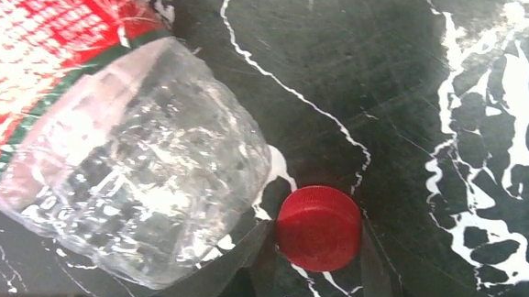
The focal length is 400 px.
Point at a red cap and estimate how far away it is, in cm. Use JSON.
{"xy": [319, 217], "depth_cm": 13.9}
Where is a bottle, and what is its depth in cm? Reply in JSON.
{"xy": [95, 133], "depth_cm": 8.2}
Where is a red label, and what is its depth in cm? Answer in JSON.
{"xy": [41, 17], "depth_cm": 7.9}
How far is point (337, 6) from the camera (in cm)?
11.6
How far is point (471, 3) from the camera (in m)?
0.112
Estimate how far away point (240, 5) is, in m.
0.119
